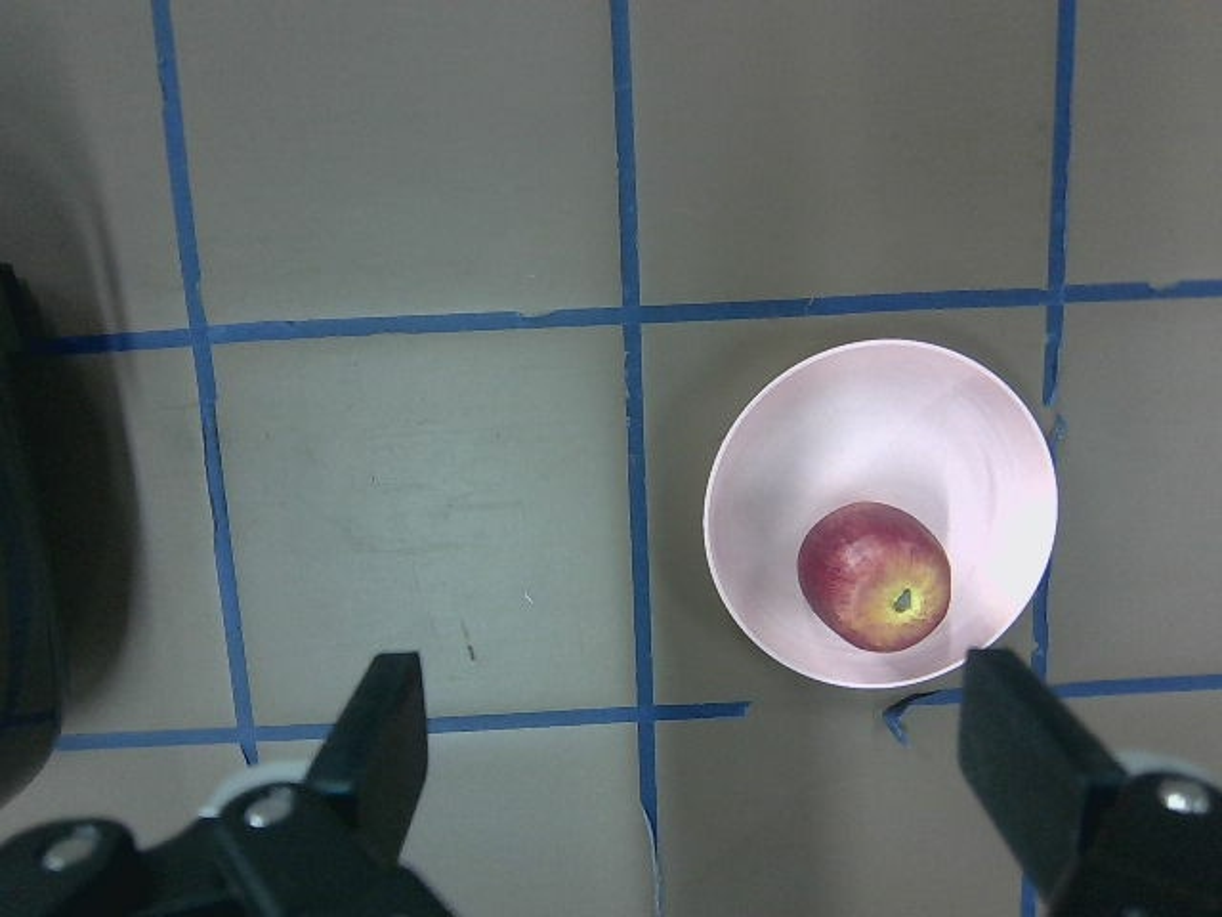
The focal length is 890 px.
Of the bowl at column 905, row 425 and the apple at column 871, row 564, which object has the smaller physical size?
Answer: The apple
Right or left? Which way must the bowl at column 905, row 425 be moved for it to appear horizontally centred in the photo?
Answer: Left
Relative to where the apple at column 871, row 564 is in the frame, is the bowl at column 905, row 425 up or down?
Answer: Up
